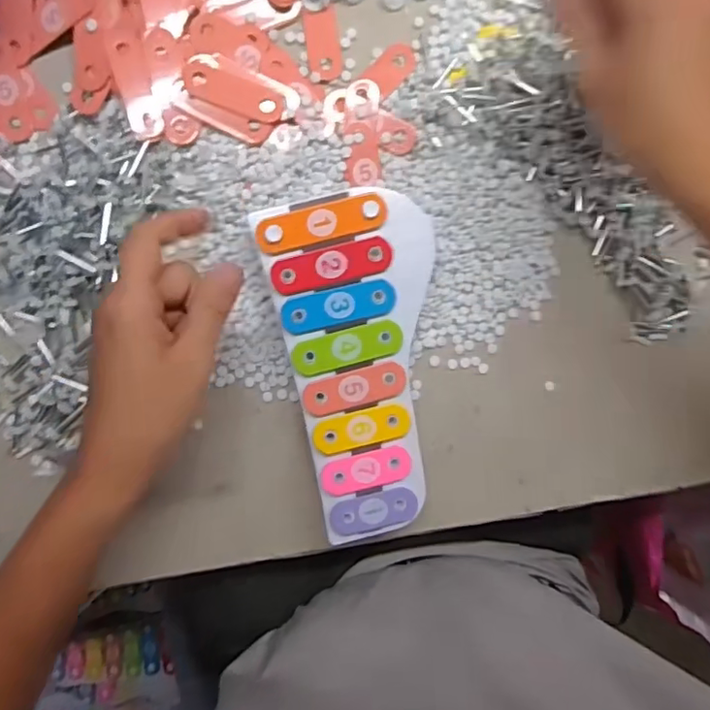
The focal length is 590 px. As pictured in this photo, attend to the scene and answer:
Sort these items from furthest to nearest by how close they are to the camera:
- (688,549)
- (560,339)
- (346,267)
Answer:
(688,549) → (560,339) → (346,267)

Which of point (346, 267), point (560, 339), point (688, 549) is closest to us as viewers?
point (346, 267)

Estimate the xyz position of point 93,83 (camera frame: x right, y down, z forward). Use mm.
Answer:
(-177, -184, 399)

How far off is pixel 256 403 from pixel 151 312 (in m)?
0.13

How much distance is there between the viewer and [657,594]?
0.56 m

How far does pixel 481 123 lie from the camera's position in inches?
16.06

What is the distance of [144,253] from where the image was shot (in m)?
0.31

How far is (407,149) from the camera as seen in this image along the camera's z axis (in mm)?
415

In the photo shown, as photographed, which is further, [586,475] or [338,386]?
[586,475]

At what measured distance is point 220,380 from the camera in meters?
0.42

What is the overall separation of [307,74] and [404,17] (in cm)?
8.0

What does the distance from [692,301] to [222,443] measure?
35.2 centimetres

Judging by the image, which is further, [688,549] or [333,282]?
[688,549]

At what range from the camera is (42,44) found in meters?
0.41

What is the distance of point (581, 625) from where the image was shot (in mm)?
365

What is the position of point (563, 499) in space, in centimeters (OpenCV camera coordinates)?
(15.4, 10.6, 43.3)

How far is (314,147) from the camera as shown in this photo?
40.7 cm

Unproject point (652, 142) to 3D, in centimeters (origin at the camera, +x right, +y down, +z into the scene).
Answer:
(15.0, -10.7, 29.6)

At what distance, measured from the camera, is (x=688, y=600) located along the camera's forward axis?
2.668 feet

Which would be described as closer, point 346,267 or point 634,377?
point 346,267

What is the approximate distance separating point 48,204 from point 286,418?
21.7 centimetres

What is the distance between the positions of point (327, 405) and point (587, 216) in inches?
9.00

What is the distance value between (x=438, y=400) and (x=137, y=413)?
8.48 inches
